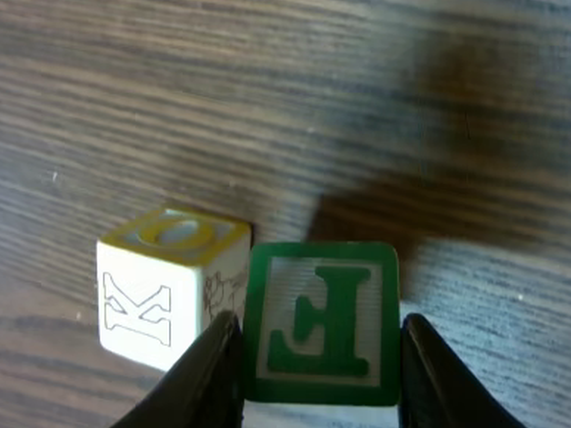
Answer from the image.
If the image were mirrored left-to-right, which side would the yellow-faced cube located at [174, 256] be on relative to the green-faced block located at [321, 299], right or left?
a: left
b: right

b: right

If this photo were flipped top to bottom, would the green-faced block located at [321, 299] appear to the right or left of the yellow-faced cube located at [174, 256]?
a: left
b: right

b: right

